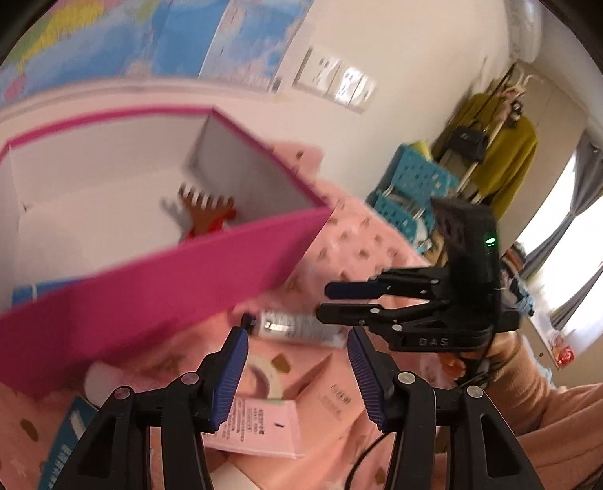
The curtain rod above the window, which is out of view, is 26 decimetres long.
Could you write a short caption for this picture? A robot gripper hovers over a cluttered table covered with a patterned pink cloth.
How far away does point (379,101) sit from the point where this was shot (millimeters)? 538 mm
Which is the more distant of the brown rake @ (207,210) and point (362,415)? the brown rake @ (207,210)
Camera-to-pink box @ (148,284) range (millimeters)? 105 mm
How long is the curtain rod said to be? 26 decimetres
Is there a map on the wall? Yes, there is.
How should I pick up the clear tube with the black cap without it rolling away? Grip it gently around the middle of its body, with a finger on each side, and lift it straight up.
